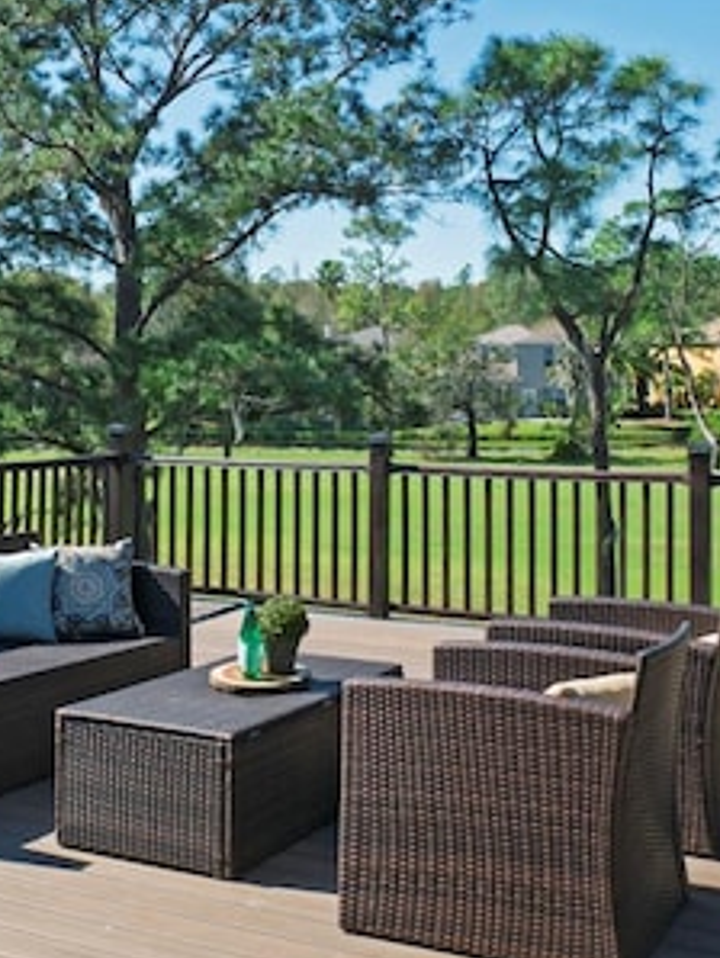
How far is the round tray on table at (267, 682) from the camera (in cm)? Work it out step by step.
Opposite edges: (207, 675), (309, 682)
Actual size ≈ 30.7 cm
Size in pixels = √((309 − 207)² + (682 − 675)²) = 102 px
Focal length ≈ 1320 px
Distance = focal length × actual size ÷ size in pixels = 1320 × 30.7 ÷ 102 = 397.3 cm
